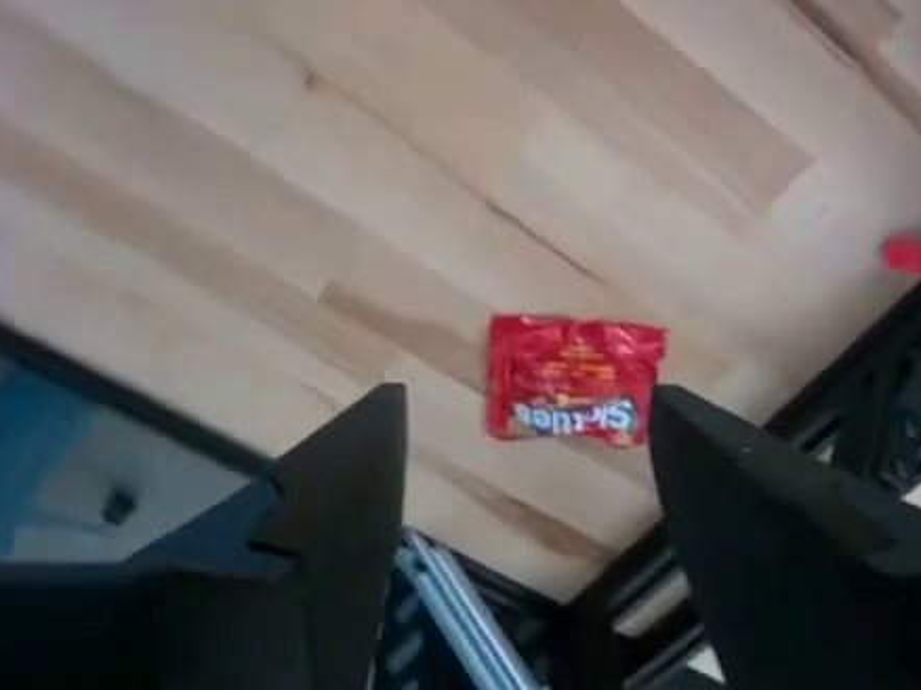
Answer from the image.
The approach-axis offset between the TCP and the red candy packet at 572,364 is 196mm.
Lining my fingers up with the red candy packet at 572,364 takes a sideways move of 32mm to the right.
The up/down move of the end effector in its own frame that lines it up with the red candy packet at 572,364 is 82mm down.
